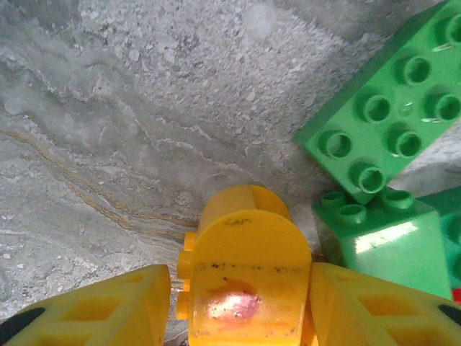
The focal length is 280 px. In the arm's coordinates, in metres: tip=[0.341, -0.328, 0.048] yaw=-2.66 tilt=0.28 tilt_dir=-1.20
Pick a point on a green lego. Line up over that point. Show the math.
Green lego: at (400, 102)
Spot straight below the gripper: (237, 279)
Offset right in the image ≈ 0.052 m
Offset up in the image ≈ 0.057 m
Image right, in the arm's axes = (cos(yaw), sin(yaw)) = (cos(-2.66), sin(-2.66)) = (-0.886, -0.463)
Image up, in the arm's axes = (-sin(yaw), cos(yaw)) = (0.463, -0.886)
Move = offset right × image right + offset up × image up = 0.052 × (-0.886, -0.463) + 0.057 × (0.463, -0.886) = (-0.020, -0.075) m
Goal = tip + move = (0.341, -0.328) + (-0.020, -0.075) = (0.321, -0.403) m
Distance to move = √((-0.020)² + (-0.075)²) = 0.078 m
Lined up to begin with (within 0.02 m)? 0.078 ≥ 0.02, so no
